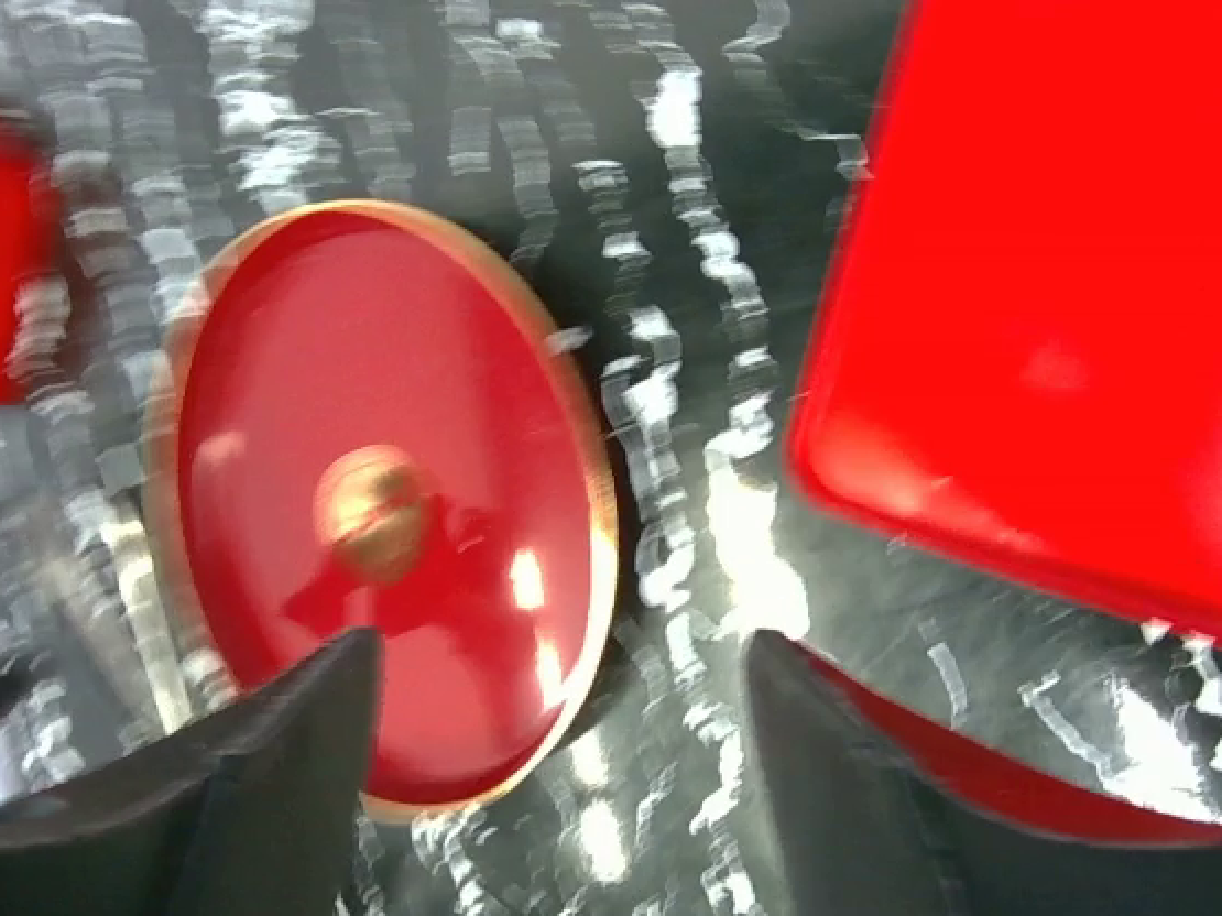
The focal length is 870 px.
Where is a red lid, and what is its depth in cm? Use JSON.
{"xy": [388, 452], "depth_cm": 43.2}
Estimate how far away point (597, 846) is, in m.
0.407
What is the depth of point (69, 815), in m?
0.072
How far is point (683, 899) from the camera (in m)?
0.386
